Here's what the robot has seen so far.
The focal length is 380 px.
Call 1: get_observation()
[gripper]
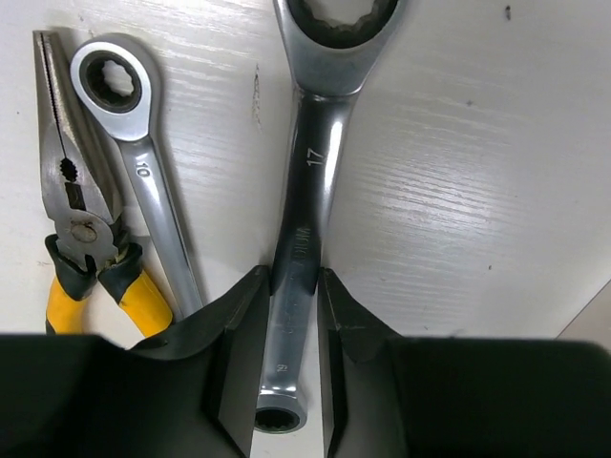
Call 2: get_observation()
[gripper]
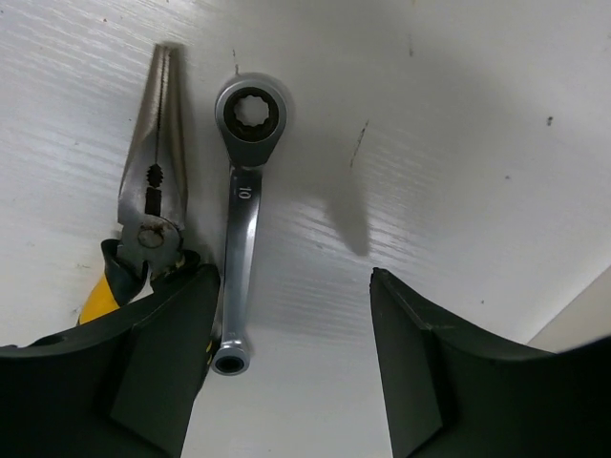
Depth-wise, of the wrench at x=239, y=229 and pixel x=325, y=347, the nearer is the wrench at x=239, y=229.
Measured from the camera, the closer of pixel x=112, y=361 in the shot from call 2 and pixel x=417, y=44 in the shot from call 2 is pixel x=112, y=361 in the shot from call 2.
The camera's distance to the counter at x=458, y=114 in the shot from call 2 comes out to 13 cm.
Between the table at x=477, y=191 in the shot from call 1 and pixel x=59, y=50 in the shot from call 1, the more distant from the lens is the table at x=477, y=191 in the shot from call 1.
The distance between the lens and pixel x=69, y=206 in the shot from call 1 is 12 cm.
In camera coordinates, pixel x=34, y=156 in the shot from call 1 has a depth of 12 cm.
